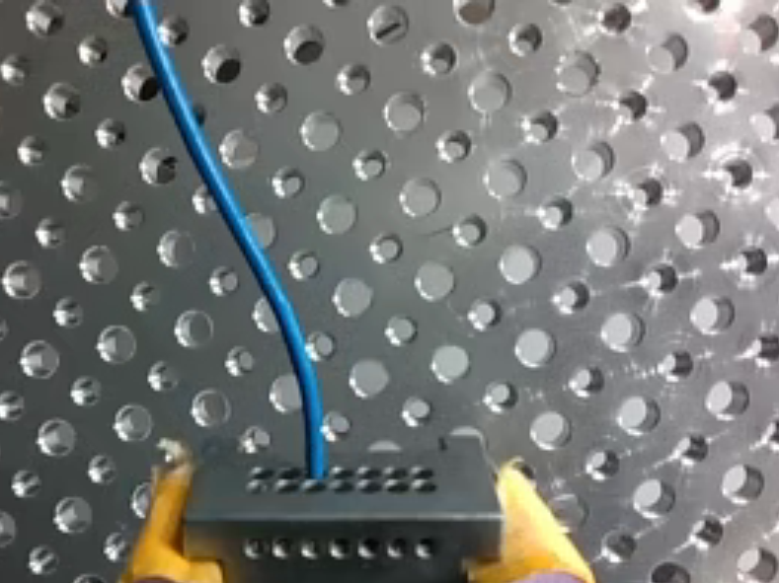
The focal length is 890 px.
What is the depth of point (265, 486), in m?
0.12
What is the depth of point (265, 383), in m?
0.22
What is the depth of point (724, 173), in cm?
20.4
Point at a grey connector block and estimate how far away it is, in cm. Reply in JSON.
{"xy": [377, 528], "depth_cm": 11.0}
